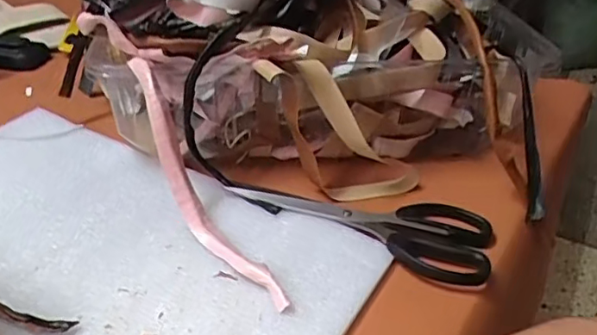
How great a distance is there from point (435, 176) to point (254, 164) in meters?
0.152

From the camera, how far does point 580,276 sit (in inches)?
53.06

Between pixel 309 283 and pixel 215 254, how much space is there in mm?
68

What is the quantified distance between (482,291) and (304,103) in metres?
0.187

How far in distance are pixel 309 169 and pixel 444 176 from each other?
12.0 cm

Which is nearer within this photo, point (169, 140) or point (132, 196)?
point (169, 140)

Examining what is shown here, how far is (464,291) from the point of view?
1.253 feet

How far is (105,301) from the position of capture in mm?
355

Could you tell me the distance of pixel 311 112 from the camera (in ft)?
1.477

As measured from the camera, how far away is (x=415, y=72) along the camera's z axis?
1.429ft

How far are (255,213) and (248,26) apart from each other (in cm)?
13.8

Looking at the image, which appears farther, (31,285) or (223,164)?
(223,164)

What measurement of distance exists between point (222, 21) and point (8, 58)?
0.319 metres

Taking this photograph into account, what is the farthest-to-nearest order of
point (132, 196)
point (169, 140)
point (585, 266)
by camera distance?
point (585, 266) → point (132, 196) → point (169, 140)

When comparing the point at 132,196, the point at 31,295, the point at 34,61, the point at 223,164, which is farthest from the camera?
the point at 34,61

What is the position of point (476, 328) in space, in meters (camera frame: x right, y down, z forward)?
(0.114, 0.104, 0.370)

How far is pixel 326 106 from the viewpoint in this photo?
415mm

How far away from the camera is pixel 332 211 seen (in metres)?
0.424

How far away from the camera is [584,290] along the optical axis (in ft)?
4.349

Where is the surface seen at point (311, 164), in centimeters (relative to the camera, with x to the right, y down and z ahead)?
(1.0, -0.2, 43.6)

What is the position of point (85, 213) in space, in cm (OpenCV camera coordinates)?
(-15.6, 3.4, 42.5)

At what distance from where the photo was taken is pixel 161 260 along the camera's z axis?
38.6 cm

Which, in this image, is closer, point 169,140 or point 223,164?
point 169,140
